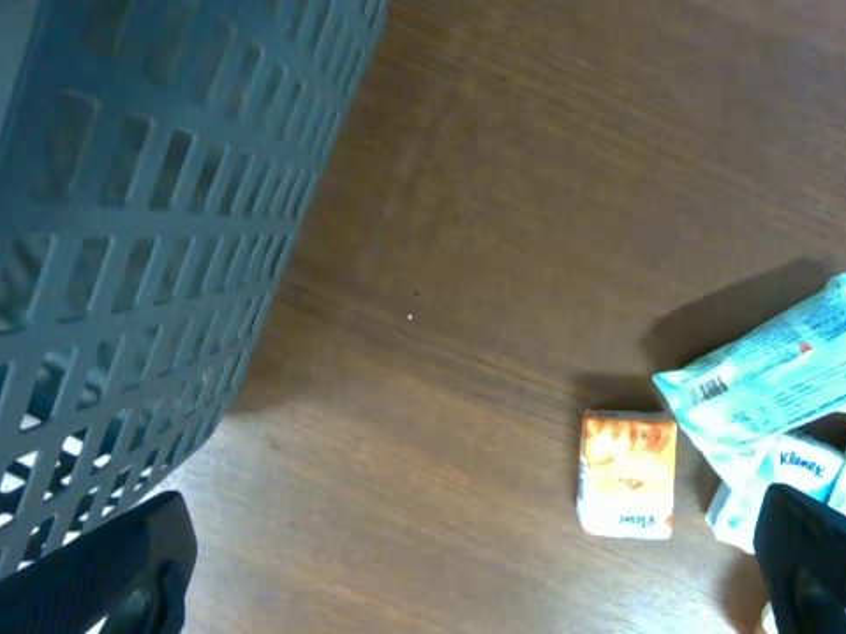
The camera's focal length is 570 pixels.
- Wrist-cam up/down from the tool axis toward the grey basket located at [127, 122]: Up
- depth at the grey basket located at [127, 122]: 6.6 inches
- required lateral move for the grey basket located at [127, 122]: Left
- gap fingertips the teal packet located at [792, 375]: 11.2 inches
